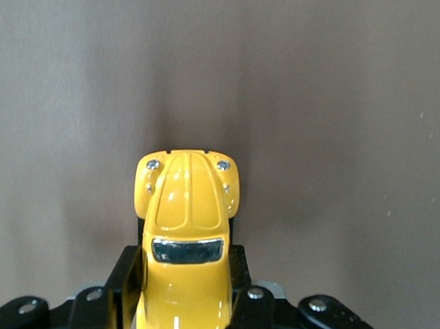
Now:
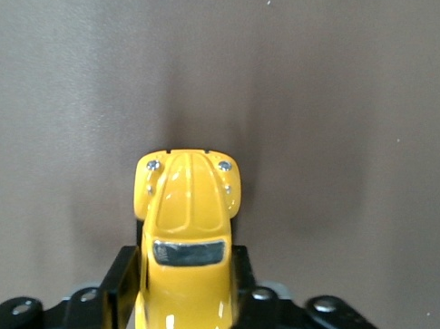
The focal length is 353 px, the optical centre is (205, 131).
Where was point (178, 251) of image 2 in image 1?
moved
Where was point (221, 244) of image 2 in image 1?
moved
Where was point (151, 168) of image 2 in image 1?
moved
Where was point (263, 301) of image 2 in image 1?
on the gripper
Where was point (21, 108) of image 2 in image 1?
out of view
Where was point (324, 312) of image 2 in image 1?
on the gripper
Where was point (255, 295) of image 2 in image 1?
on the gripper
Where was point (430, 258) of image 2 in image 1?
out of view
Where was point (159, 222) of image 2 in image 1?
moved
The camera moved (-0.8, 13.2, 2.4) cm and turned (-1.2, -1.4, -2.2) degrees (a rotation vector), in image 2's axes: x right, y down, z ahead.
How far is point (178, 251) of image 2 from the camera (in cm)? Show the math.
Match in image 1: it moved, so can't triangulate
Depth by eye: about 13.8 cm
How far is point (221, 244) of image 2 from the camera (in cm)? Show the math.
Match in image 1: it moved, so can't triangulate
Depth by eye: about 14.1 cm
